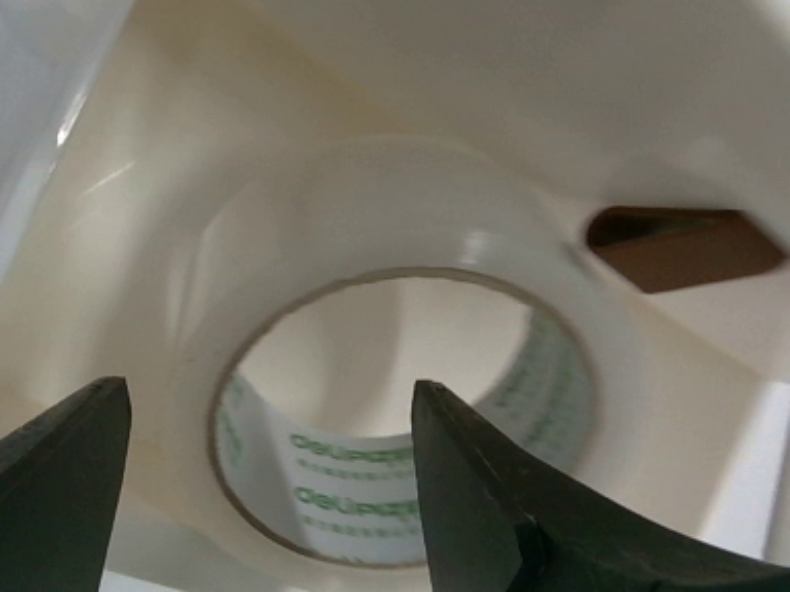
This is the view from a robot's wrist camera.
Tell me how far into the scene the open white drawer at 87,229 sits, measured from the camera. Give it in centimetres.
30.0
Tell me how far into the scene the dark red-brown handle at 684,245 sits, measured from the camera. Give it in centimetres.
15.6
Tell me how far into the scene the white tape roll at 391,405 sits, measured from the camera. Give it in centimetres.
36.9
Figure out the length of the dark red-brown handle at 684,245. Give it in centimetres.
3.6
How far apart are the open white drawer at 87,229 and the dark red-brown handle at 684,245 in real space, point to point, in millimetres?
211
